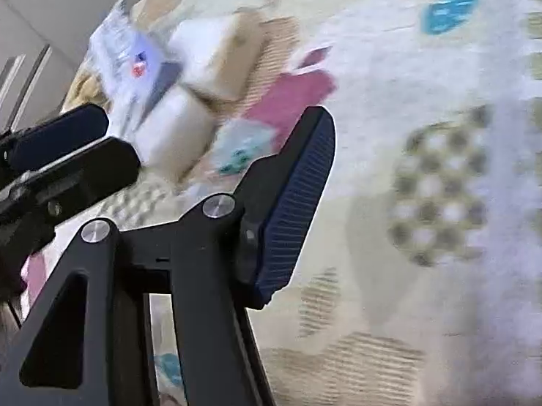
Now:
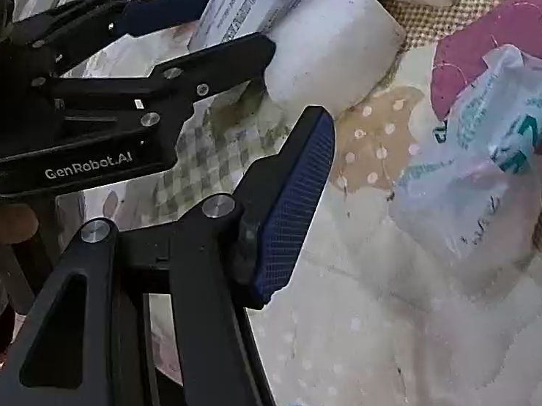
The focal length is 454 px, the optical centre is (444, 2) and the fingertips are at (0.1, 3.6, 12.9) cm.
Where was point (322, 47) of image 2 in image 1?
[161, 135]
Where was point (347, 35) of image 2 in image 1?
[177, 122]
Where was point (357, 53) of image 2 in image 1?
[182, 136]
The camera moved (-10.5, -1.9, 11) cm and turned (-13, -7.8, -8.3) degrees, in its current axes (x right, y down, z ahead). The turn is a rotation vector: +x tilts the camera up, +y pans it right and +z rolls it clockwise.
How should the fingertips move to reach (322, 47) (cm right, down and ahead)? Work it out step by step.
In image 1: (161, 135)
Lens distortion: too large to triangulate
Depth by eye ≈ 16.9 cm
Right of the camera ≈ -4.7 cm
Down from the camera ≈ 1.7 cm
Offset = (right, down, depth) - fingertips = (-4.7, 1.7, 16.9) - (0.1, 3.6, 12.9) = (-4.8, -1.9, 4.0) cm
Between the fingers? no
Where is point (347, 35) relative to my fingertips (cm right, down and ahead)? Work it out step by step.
In image 1: (177, 122)
Lens distortion: too large to triangulate
Depth by eye ≈ 17.0 cm
Right of the camera = (x - centre x) · depth / focal length = (347 - 444) · 17.0 / 454 = -3.6 cm
Down from the camera = (y - centre y) · depth / focal length = (35 - 2) · 17.0 / 454 = 1.2 cm
Offset = (right, down, depth) - fingertips = (-3.6, 1.2, 17.0) - (0.1, 3.6, 12.9) = (-3.7, -2.4, 4.1) cm
Between the fingers? no
